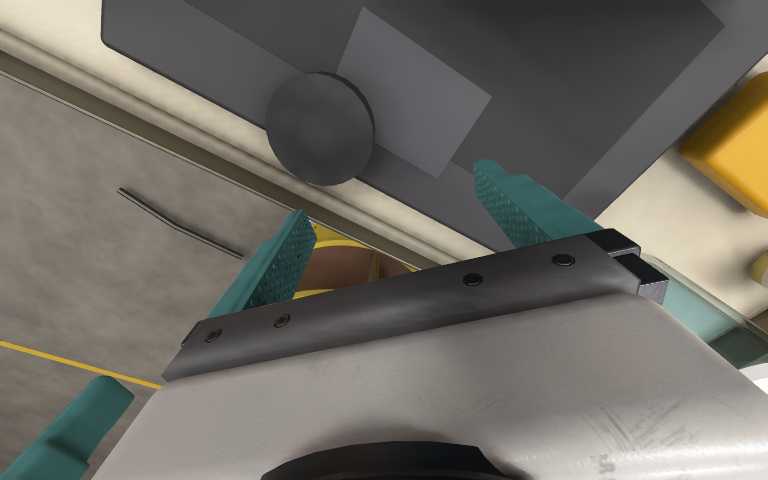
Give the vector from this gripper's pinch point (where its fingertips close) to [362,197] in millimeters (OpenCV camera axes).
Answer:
(-27, -21, 118)

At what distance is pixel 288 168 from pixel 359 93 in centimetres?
8.5

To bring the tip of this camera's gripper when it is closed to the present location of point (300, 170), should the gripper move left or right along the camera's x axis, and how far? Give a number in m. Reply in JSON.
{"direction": "left", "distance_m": 0.075}

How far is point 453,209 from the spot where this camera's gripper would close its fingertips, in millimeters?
121

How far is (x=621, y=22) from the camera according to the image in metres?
0.208

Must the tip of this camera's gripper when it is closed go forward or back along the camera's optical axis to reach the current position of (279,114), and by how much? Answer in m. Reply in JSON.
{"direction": "forward", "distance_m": 0.031}

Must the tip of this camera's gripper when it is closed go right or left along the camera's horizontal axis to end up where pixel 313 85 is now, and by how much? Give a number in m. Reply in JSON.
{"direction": "left", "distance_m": 0.055}

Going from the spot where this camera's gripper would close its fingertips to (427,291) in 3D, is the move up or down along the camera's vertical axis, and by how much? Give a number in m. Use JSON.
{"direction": "down", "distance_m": 0.037}

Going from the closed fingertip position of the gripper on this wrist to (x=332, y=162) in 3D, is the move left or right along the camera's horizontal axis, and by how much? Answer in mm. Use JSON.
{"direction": "left", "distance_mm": 46}

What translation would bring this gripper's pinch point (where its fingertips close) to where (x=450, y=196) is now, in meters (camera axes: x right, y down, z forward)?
(0.062, -0.019, 0.094)

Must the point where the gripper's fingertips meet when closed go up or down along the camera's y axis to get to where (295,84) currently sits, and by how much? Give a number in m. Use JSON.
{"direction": "up", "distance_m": 0.089}

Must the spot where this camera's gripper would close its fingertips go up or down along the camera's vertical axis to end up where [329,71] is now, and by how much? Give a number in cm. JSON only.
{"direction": "up", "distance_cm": 11.0}

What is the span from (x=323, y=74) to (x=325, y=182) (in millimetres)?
82

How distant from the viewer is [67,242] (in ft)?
4.293

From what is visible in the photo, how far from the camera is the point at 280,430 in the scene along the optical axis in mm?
48

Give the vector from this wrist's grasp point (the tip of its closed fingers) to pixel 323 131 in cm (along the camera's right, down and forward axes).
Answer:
(-4.9, -5.7, 2.7)

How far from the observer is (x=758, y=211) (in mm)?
285

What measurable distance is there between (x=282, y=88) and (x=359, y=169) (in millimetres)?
81

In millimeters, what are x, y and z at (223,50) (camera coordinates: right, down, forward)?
(-125, -147, 219)

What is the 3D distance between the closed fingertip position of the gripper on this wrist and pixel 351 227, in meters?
0.113
